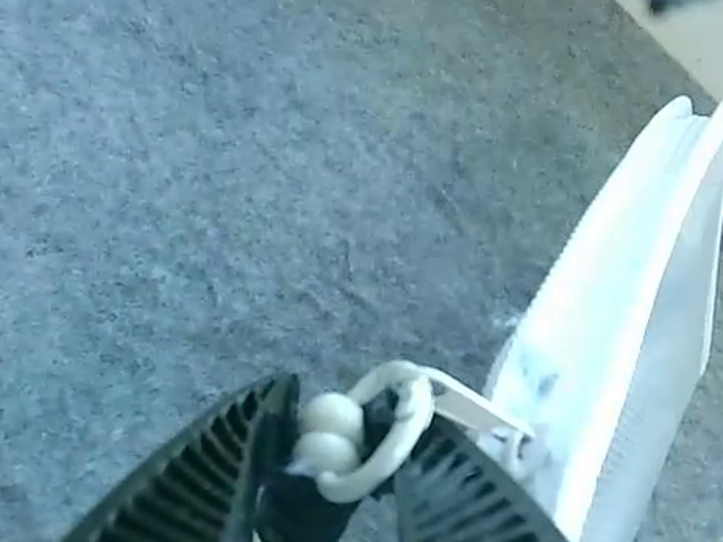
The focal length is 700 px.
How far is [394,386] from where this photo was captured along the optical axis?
118mm

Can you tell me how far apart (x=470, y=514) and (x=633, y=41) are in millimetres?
423

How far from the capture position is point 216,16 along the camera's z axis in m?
0.33

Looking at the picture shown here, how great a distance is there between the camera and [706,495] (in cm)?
28.5

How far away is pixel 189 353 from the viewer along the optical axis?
0.794 ft

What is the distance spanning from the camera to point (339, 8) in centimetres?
36.3

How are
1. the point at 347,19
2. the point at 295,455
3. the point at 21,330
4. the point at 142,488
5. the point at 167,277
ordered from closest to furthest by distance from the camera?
the point at 142,488 < the point at 295,455 < the point at 21,330 < the point at 167,277 < the point at 347,19

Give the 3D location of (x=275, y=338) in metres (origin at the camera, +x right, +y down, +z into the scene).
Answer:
(-0.031, 0.024, 0.255)

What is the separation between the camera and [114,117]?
0.28 metres

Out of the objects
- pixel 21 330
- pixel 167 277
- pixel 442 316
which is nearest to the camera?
pixel 21 330

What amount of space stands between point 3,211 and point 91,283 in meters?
0.04

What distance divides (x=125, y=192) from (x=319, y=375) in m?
0.10

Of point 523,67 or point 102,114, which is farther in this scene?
point 523,67

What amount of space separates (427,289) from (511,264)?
0.05 meters

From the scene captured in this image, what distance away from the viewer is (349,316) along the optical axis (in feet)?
0.89

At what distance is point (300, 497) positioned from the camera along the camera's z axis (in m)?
0.11

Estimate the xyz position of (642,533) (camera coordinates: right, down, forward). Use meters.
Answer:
(0.106, 0.098, 0.266)

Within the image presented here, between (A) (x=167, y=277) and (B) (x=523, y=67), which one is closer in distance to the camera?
(A) (x=167, y=277)

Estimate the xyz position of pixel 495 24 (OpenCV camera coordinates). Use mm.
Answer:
(77, -142, 402)

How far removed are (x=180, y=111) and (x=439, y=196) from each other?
118 millimetres

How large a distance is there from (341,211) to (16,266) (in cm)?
12.3

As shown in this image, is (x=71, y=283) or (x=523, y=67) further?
(x=523, y=67)

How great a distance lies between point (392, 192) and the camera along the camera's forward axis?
31.0 centimetres
